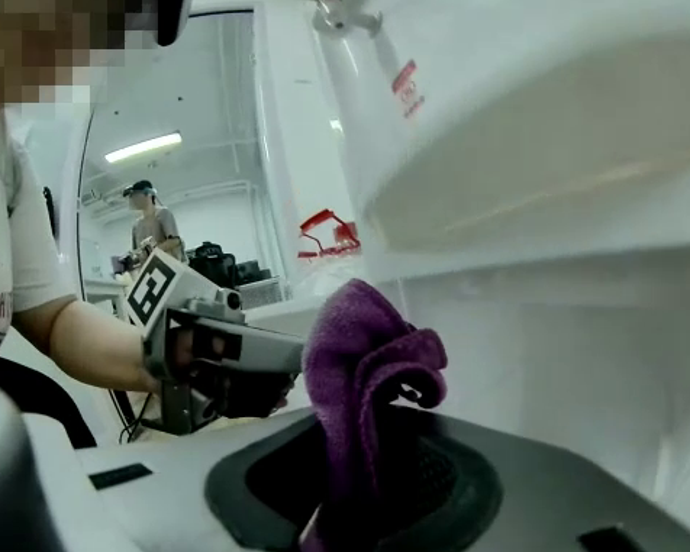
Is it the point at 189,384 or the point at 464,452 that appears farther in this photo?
the point at 189,384

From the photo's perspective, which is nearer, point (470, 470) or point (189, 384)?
point (470, 470)

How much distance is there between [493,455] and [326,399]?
62mm

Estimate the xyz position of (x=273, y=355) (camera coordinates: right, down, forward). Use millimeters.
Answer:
(-53, 57, 150)

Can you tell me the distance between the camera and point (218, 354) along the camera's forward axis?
0.148m

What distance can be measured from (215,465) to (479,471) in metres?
0.072

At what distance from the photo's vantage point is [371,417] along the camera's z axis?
3.00 inches

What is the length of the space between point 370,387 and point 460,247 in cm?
8.1

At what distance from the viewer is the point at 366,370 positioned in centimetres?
8.3

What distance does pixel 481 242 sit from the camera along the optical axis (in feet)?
0.297

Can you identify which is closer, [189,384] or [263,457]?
[263,457]

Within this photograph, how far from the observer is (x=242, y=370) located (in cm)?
14.7

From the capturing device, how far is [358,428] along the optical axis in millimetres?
76

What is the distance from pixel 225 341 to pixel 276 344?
3.9cm

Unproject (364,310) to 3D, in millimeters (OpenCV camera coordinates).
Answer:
(8, 15, 90)

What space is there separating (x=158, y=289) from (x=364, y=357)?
17.5 centimetres

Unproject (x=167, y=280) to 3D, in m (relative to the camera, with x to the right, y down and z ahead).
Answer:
(-0.147, 0.002, 0.155)

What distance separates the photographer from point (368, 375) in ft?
0.269

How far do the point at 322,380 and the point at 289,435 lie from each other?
2.4 centimetres

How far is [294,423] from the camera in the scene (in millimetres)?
76

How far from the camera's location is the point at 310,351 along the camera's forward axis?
0.086 m
